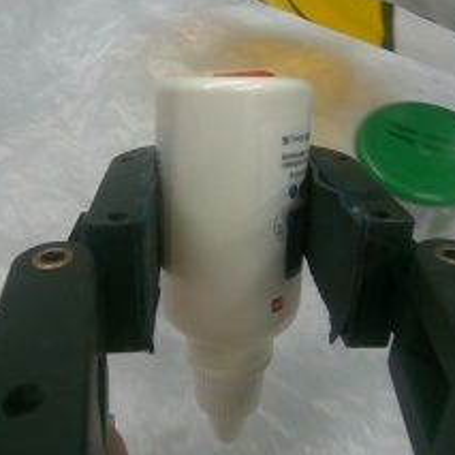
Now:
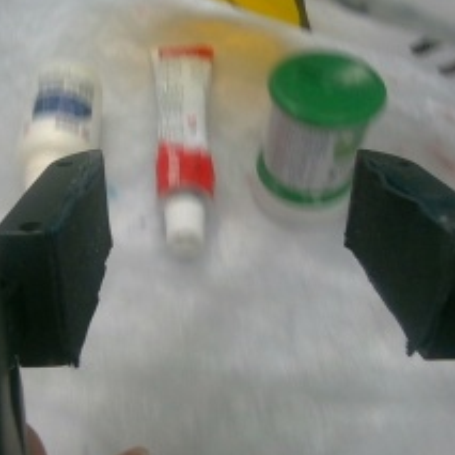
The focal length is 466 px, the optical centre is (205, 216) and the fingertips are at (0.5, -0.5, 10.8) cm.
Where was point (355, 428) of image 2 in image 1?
out of view
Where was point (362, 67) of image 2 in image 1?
out of view
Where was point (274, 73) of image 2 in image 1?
[362, 125]
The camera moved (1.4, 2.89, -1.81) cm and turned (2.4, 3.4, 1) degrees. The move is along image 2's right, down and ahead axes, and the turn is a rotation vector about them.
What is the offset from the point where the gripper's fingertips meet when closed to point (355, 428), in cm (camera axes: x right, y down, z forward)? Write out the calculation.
In image 1: out of view, so can't triangulate
Depth by eye ≈ 14.0 cm
Right of the camera = (x − centre x) × depth ÷ focal length = (355 − 205) × 14.0 ÷ 466 = 4.5 cm
Down from the camera = (y − centre y) × depth ÷ focal length = (428 − 216) × 14.0 ÷ 466 = 6.4 cm
Offset = (right, down, depth) − fingertips = (4.5, 6.4, 14.0) − (0.5, -0.5, 10.8) = (4.0, 6.9, 3.2) cm
Between the fingers? no
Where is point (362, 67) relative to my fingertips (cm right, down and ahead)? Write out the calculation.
In image 1: out of view, so can't triangulate
Depth by eye ≈ 16.1 cm
Right of the camera = (x − centre x) × depth ÷ focal length = (362 − 205) × 16.1 ÷ 466 = 5.4 cm
Down from the camera = (y − centre y) × depth ÷ focal length = (67 − 216) × 16.1 ÷ 466 = -5.1 cm
Offset = (right, down, depth) − fingertips = (5.4, -5.1, 16.1) − (0.5, -0.5, 10.8) = (4.9, -4.6, 5.3) cm
Between the fingers? no
